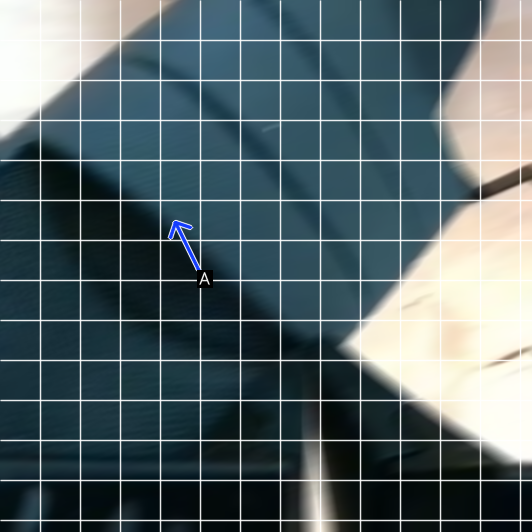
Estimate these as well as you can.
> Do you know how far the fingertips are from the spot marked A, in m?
The distance separating the spot marked A from the fingertips is 0.04 m.
